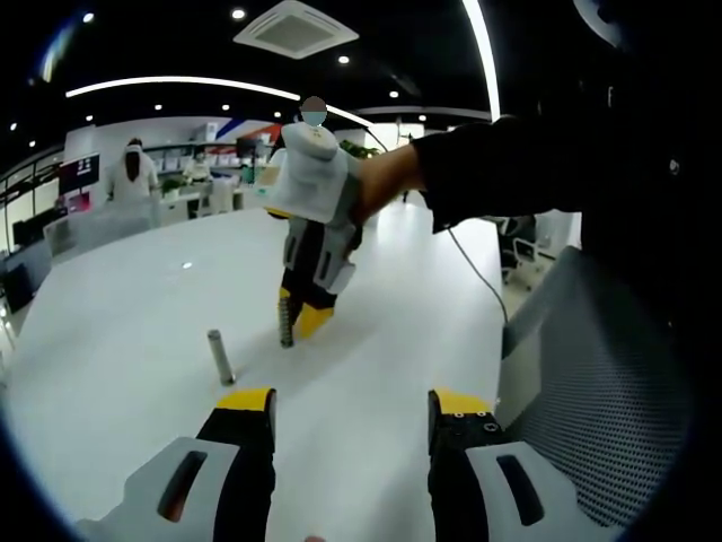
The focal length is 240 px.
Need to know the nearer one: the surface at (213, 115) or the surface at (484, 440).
The surface at (484, 440)
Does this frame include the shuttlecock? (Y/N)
N
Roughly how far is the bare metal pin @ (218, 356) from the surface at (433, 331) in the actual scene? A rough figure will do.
26 cm
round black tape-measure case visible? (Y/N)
N
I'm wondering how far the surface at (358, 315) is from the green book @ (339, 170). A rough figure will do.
Green book not found
